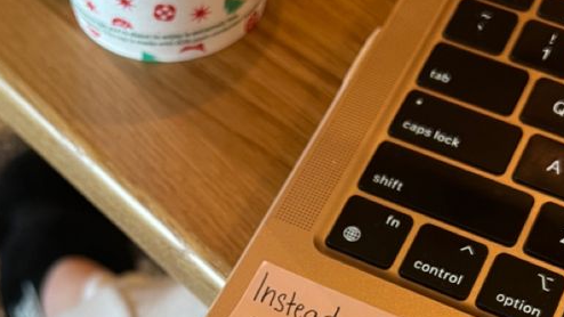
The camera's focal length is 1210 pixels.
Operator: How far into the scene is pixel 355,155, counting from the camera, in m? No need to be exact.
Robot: 0.28 m
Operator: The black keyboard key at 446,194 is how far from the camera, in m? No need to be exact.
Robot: 0.27 m
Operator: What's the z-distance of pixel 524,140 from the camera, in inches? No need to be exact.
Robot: 11 in
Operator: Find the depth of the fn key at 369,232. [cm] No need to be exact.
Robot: 27 cm
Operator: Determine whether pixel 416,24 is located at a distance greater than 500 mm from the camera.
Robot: No
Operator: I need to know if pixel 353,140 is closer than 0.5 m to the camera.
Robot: Yes
